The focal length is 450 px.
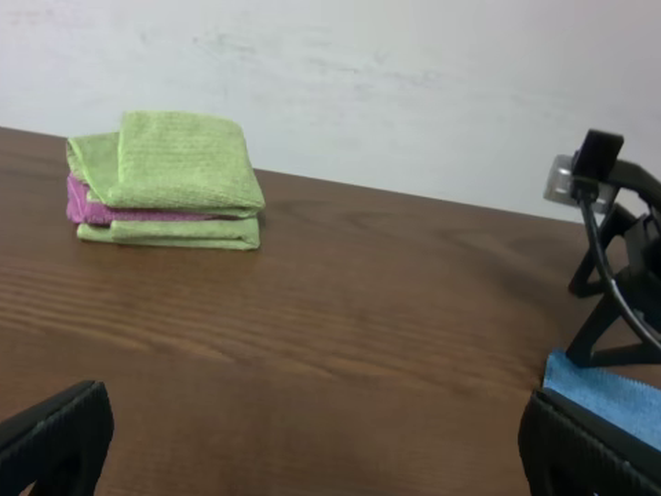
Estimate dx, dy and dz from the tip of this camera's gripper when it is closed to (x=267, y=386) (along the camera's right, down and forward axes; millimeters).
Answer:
(-39, 62, 212)

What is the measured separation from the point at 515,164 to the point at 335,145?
0.843 ft

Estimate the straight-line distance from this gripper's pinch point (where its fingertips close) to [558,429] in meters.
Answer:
0.048

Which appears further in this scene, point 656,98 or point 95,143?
point 656,98

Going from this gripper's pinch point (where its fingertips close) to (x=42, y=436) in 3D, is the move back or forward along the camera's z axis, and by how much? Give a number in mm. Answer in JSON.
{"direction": "back", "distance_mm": 24}

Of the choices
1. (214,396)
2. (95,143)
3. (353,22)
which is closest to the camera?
(214,396)

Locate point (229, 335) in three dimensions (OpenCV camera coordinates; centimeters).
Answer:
(-7.8, 6.7, 34.1)

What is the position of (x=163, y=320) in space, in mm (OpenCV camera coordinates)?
(-130, 56, 342)

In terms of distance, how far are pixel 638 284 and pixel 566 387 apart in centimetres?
12.8

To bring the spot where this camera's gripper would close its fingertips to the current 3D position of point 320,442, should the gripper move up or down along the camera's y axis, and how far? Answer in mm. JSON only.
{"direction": "down", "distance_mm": 88}

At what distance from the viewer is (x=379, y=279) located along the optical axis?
0.444 m

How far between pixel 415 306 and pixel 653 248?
192 millimetres

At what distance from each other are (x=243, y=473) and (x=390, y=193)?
0.449 metres

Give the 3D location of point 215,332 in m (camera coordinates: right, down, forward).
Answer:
(-0.089, 0.065, 0.341)

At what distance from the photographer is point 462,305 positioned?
430 mm

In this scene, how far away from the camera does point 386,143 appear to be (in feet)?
2.059

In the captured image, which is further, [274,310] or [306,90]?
[306,90]

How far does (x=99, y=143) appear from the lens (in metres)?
0.427

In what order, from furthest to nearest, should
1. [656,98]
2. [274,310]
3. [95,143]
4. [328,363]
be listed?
[656,98]
[95,143]
[274,310]
[328,363]

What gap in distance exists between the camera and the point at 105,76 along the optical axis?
58.6 cm

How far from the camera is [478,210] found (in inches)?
24.96

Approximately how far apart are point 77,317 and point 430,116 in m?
0.490

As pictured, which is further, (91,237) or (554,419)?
(91,237)

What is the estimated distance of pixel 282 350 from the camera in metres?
0.339

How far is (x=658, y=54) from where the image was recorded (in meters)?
0.579

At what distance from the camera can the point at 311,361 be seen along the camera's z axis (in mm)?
334

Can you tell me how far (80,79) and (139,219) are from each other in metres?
0.322
